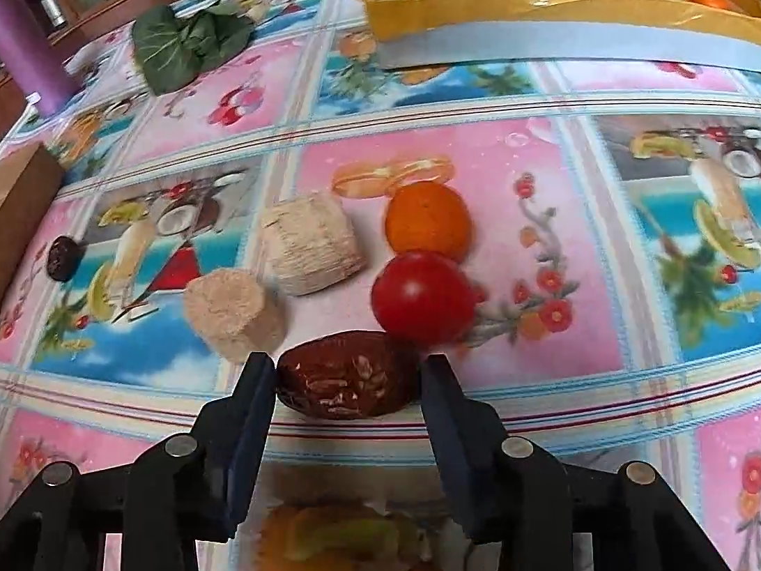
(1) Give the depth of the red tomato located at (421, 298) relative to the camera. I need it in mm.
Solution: 122 mm
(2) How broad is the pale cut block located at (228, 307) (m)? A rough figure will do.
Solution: 0.04 m
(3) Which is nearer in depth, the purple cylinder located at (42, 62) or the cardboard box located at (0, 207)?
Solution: the cardboard box
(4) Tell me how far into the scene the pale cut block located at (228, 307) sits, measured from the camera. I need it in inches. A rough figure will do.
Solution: 6 in
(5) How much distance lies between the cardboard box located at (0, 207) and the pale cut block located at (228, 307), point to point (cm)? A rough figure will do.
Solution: 22 cm
